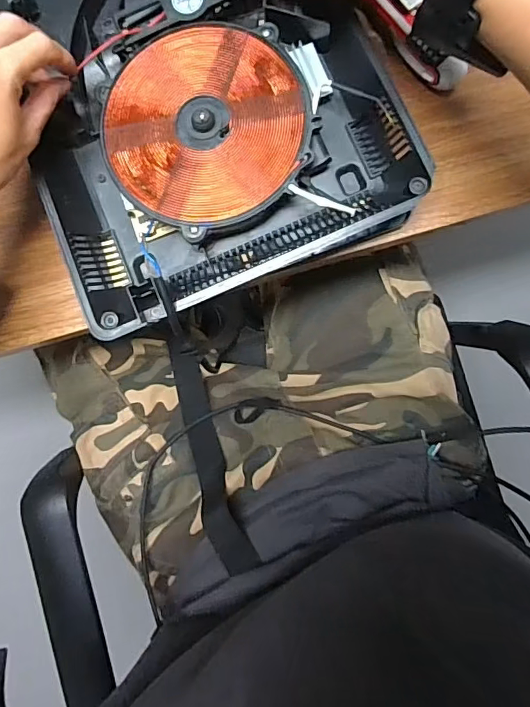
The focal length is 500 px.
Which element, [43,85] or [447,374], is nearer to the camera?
[43,85]

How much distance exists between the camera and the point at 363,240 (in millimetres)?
411

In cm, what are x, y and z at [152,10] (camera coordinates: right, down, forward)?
(-8.9, -27.2, 36.3)

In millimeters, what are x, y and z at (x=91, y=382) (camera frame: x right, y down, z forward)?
(-200, 33, 574)

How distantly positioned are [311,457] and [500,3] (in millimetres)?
418

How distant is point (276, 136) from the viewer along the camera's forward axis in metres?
0.36

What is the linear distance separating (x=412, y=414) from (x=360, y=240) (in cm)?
23.9

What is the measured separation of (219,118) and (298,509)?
37.2cm

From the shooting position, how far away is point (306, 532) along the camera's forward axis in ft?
1.69

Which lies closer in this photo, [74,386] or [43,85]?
[43,85]

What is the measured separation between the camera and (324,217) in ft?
1.26

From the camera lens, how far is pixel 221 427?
1.978 ft

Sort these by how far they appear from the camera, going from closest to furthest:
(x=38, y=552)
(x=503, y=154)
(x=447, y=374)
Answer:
(x=503, y=154)
(x=38, y=552)
(x=447, y=374)

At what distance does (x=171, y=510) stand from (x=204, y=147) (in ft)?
1.30

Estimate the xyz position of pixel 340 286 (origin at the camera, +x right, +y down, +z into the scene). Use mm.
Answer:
(87, -80, 583)

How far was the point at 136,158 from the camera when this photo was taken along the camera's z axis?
35.9 cm

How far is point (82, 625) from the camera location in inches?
20.21

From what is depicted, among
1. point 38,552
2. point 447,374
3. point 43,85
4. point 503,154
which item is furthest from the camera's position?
point 447,374

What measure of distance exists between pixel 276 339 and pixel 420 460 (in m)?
0.21

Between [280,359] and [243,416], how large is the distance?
0.270 feet

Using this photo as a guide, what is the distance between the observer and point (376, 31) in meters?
0.40

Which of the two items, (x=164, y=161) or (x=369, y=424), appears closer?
(x=164, y=161)

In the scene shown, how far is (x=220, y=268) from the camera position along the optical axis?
39.2cm
